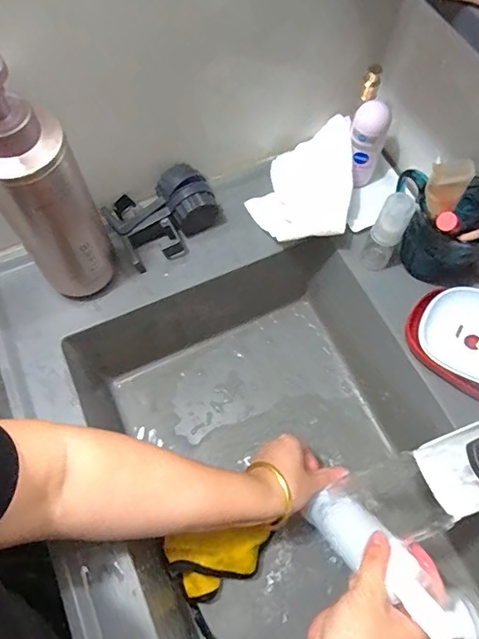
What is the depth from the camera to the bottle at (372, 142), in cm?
53.2
